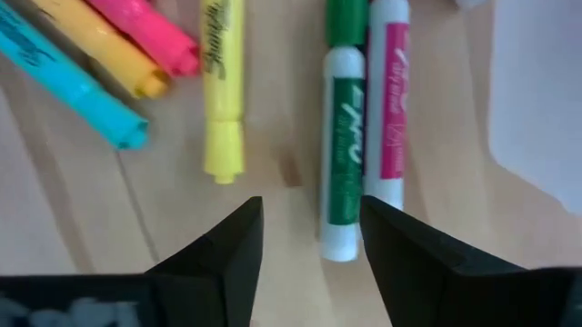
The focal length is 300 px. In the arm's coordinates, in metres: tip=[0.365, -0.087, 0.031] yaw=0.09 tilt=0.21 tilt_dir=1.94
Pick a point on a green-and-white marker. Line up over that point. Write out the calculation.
Green-and-white marker: pixel (343, 137)
Where the gripper would land: (314, 188)
Error right in the image ≈ 0.011 m
Error up in the image ≈ 0.026 m
Image right, in the arm's axes = (cos(yaw), sin(yaw)) = (cos(0.09), sin(0.09)) = (0.996, 0.090)
Image up, in the arm's axes = (-sin(yaw), cos(yaw)) = (-0.090, 0.996)
Move = error right × image right + error up × image up = 0.011 × (0.996, 0.090) + 0.026 × (-0.090, 0.996) = (0.009, 0.027) m
Target = tip + move = (0.365, -0.087) + (0.009, 0.027) = (0.374, -0.060) m
Length of the move = √(0.009² + 0.027²) = 0.028 m
Lined up before moving (within 0.02 m)? 0.028 ≥ 0.02, so no
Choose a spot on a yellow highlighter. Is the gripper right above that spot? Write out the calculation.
Yellow highlighter: pixel (224, 82)
Where the gripper would land: (314, 188)
Error right in the image ≈ -0.039 m
Error up in the image ≈ 0.049 m
Image right, in the arm's axes = (cos(yaw), sin(yaw)) = (cos(0.09), sin(0.09)) = (0.996, 0.090)
Image up, in the arm's axes = (-sin(yaw), cos(yaw)) = (-0.090, 0.996)
Move = error right × image right + error up × image up = -0.039 × (0.996, 0.090) + 0.049 × (-0.090, 0.996) = (-0.043, 0.045) m
Target = tip + move = (0.365, -0.087) + (-0.043, 0.045) = (0.322, -0.042) m
Length of the move = √((-0.043)² + 0.045²) = 0.062 m
Lined up (within 0.02 m)? 0.062 ≥ 0.02, so no
